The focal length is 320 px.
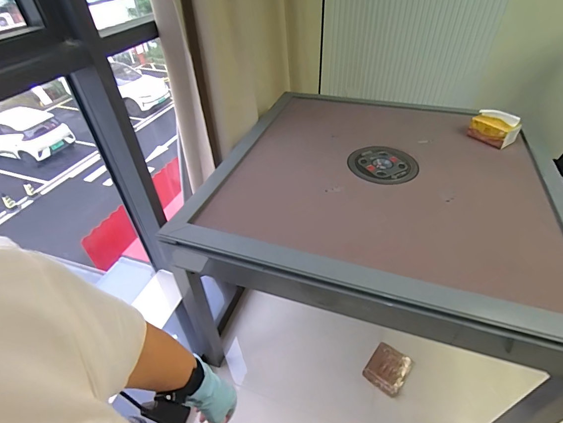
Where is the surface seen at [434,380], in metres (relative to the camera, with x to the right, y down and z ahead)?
(0.595, 0.659, 1.244)

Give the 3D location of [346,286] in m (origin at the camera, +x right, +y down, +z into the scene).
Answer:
(0.147, 0.171, 0.726)

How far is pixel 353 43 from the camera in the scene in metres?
2.285

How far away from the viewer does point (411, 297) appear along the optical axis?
2.262 feet

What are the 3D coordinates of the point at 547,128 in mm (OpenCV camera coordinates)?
(1621, -508, 1951)

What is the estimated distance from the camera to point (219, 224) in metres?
0.960

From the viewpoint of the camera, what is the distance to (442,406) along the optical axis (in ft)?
3.816

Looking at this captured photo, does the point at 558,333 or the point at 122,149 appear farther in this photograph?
the point at 122,149

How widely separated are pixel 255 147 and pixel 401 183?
1.729 ft

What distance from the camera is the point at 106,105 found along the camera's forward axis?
123.6cm

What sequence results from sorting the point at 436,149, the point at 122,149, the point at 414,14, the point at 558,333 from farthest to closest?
the point at 414,14 → the point at 122,149 → the point at 436,149 → the point at 558,333

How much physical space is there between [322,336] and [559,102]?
78.62 inches

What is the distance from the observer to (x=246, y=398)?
1365mm

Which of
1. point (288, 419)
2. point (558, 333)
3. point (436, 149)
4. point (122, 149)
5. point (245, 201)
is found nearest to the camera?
point (558, 333)

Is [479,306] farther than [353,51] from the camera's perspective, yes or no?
No

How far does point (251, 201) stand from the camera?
1039 mm

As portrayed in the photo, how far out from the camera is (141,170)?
5.030ft

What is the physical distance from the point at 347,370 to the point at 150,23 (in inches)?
60.75

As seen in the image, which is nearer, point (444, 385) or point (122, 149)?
point (444, 385)

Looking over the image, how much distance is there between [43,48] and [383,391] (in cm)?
160.7

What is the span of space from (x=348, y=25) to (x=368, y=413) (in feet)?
7.516

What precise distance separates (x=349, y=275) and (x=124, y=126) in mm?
1137

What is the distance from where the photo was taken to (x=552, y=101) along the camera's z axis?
195.6 centimetres
